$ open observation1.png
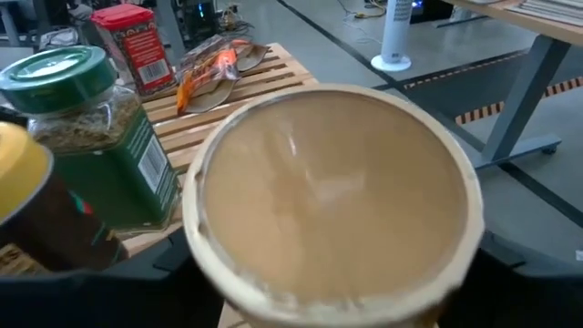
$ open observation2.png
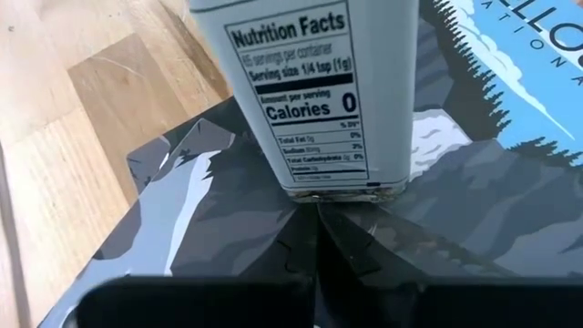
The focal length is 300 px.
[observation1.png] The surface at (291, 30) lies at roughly 2995 mm from the camera.
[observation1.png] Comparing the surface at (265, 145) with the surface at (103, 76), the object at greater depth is the surface at (103, 76).
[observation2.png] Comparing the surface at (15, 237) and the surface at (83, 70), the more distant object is the surface at (83, 70).
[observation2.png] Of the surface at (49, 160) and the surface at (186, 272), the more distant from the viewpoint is the surface at (49, 160).
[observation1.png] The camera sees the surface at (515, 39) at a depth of 2387 mm.
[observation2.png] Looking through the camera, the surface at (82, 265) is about 107 mm away.
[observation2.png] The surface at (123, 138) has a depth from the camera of 124 mm.
